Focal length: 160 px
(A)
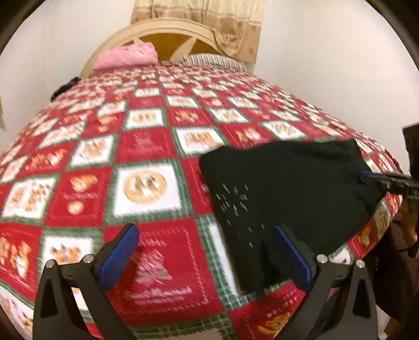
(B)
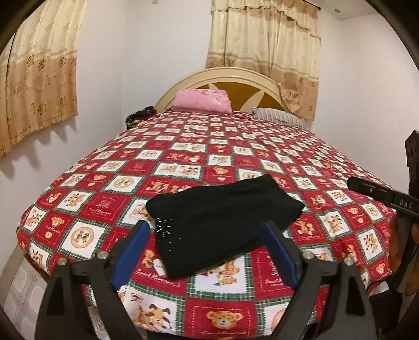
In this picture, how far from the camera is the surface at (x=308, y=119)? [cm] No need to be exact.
about 171 cm
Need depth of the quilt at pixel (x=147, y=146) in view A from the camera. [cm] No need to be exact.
about 23 cm
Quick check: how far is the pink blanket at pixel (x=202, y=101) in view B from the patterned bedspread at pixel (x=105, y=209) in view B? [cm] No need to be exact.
about 137 cm
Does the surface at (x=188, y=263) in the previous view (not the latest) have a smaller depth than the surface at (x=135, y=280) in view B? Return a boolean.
true
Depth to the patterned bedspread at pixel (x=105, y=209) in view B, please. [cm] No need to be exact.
about 28 cm
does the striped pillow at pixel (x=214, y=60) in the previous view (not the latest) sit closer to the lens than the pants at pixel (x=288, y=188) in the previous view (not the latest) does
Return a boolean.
false
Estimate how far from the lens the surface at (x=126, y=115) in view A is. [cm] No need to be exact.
about 30 cm
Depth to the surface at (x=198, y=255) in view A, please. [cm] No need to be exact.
about 13 cm
